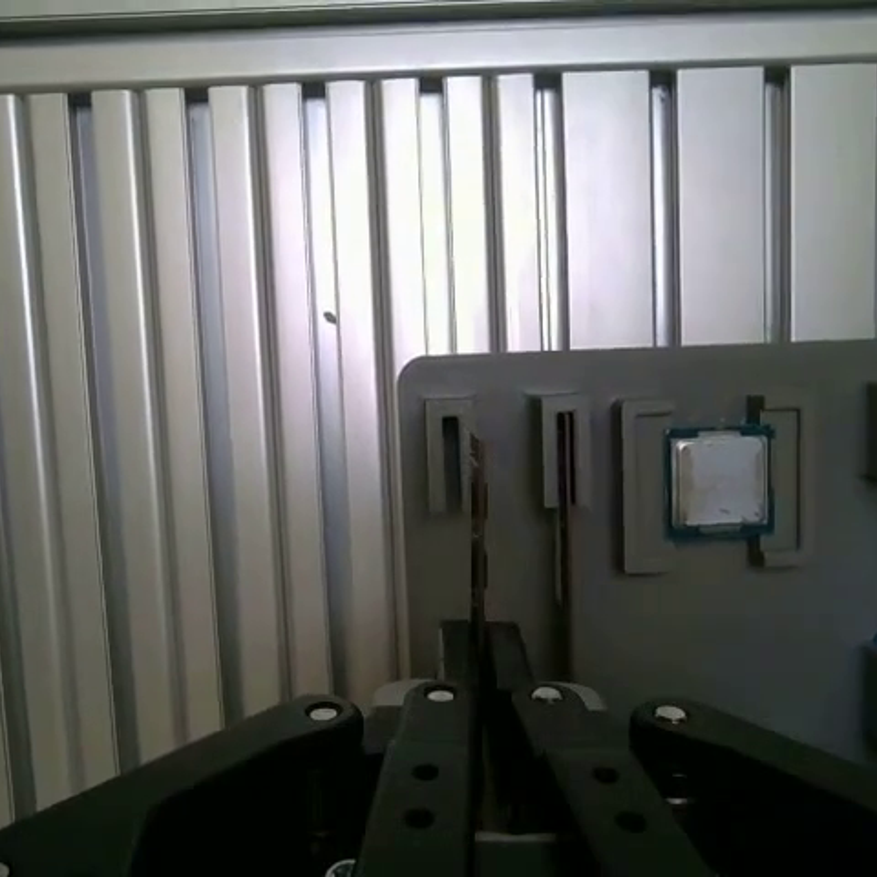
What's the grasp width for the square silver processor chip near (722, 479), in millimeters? Probably around 34 mm.
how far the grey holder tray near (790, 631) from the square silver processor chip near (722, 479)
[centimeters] They're about 6.3 cm apart.
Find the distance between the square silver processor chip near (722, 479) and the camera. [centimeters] Estimated at 23.4 cm.
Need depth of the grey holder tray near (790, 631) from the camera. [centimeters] Close to 24.9 cm.
